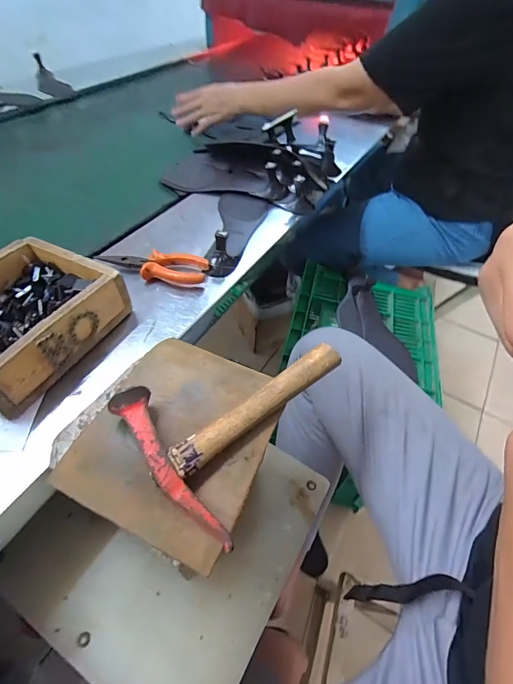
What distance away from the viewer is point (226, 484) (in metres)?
0.29

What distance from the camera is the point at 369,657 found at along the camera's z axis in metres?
0.62

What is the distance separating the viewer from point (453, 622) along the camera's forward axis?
30.0cm

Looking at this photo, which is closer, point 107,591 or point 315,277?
point 107,591

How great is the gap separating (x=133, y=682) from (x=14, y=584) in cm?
15.0

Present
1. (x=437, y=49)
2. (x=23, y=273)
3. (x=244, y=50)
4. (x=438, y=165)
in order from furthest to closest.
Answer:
(x=244, y=50) > (x=438, y=165) > (x=437, y=49) > (x=23, y=273)

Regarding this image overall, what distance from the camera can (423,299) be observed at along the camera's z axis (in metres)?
0.81

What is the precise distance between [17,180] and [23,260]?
1.461 ft

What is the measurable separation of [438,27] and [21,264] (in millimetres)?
725

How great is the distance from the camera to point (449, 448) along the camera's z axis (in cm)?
44.5

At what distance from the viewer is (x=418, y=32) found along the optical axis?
1.890 ft

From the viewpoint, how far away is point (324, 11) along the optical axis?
1.12m

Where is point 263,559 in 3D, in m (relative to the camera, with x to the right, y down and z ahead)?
(0.008, 0.238, 0.387)

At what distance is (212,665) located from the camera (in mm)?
327

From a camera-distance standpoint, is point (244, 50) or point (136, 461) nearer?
point (136, 461)

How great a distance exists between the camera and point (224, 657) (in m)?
0.33

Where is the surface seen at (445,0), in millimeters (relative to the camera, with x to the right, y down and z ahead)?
(289, -522, 539)

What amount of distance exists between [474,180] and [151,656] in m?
0.91

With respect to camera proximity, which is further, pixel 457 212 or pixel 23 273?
pixel 457 212

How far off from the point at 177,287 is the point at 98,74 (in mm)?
1259

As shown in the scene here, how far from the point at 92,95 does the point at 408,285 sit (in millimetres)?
1074

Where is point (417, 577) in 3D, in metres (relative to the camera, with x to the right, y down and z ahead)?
(0.168, 0.245, 0.367)

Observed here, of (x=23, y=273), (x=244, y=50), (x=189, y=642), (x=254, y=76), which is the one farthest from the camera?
(x=244, y=50)
